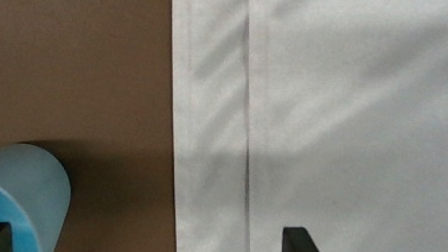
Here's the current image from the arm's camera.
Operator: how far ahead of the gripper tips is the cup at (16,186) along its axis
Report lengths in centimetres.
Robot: About 4.0 centimetres.
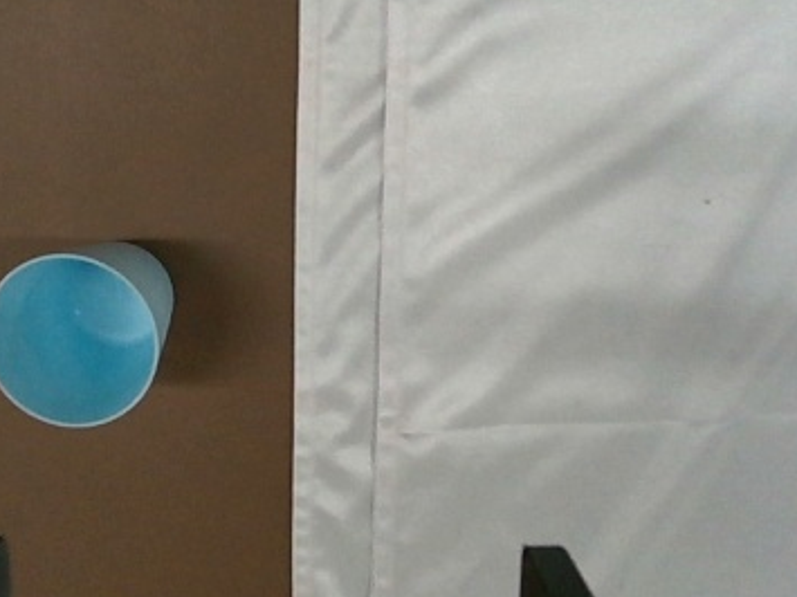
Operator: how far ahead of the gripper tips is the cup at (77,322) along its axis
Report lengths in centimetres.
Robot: About 28.6 centimetres.
